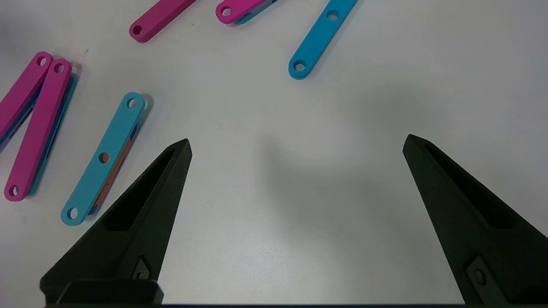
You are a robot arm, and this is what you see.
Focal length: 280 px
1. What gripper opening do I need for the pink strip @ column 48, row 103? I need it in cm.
A grasp on the pink strip @ column 48, row 103 requires a jaw opening of about 2.1 centimeters.
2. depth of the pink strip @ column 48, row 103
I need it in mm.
The camera sees the pink strip @ column 48, row 103 at a depth of 240 millimeters.
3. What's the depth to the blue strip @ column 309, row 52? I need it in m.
From the viewpoint of this photo, the blue strip @ column 309, row 52 is 0.221 meters away.
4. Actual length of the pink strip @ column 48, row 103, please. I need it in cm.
The longest measurement of the pink strip @ column 48, row 103 is around 12.8 centimeters.
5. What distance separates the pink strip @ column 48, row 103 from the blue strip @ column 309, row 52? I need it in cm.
Taking depth into account, the pink strip @ column 48, row 103 and the blue strip @ column 309, row 52 are 22.8 centimeters apart.
